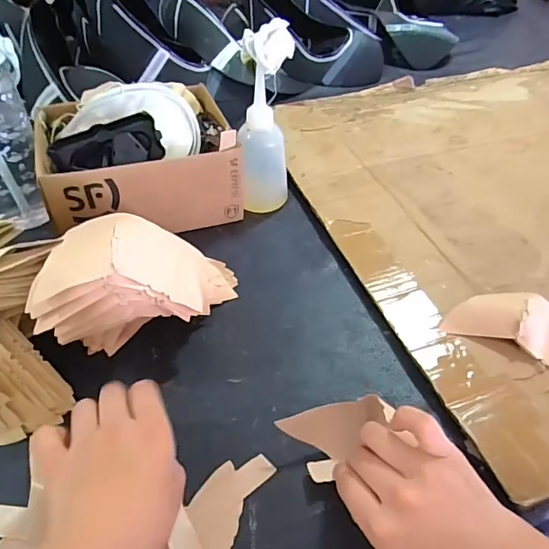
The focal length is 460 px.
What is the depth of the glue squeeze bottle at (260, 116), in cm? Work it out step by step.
Endpoints: (272, 19), (263, 213)
Real size ≈ 21.6 cm
Size in pixels = sqrt((272 - 263)^2 + (213 - 19)^2) = 194 px
Distance = focal length * real size / size in pixels = 460 * 21.6 / 194 = 51.2 cm
